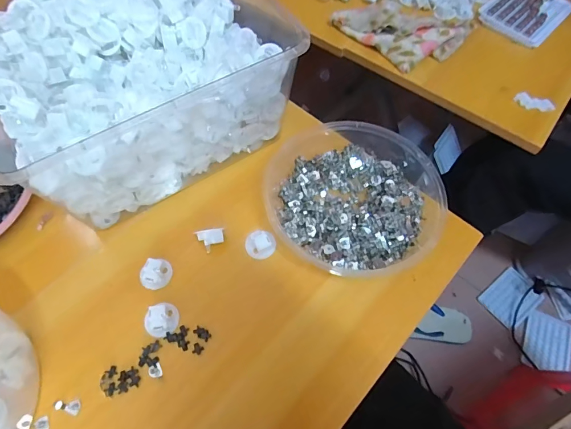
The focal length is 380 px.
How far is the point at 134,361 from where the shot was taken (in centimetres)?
35.2

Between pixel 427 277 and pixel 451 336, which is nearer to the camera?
pixel 427 277

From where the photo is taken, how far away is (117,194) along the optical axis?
38.2cm

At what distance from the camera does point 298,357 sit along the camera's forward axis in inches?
14.15

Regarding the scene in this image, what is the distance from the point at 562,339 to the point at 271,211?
826 mm

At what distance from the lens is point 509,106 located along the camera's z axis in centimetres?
51.0

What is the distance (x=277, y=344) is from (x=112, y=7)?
40.9cm

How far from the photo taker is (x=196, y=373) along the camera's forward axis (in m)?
0.35

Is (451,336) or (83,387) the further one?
(451,336)

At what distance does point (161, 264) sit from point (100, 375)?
0.370 feet

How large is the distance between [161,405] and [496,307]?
2.664ft

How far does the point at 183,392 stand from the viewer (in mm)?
343

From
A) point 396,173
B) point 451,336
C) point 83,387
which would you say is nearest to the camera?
point 83,387

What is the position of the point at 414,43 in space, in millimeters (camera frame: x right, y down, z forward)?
(179, -238, 526)

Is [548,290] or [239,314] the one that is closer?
[239,314]

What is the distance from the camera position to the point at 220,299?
383 millimetres

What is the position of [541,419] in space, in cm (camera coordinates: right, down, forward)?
(46.5, 37.3, 68.5)

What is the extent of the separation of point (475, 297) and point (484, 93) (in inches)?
21.39

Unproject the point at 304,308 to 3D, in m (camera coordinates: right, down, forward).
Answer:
(0.019, 0.093, 0.375)

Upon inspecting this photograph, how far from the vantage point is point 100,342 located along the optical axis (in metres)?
0.36

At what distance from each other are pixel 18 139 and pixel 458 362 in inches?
36.47

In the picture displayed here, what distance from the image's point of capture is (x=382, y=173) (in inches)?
17.26

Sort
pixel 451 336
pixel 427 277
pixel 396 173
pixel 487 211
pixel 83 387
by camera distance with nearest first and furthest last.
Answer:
pixel 83 387 < pixel 427 277 < pixel 396 173 < pixel 487 211 < pixel 451 336
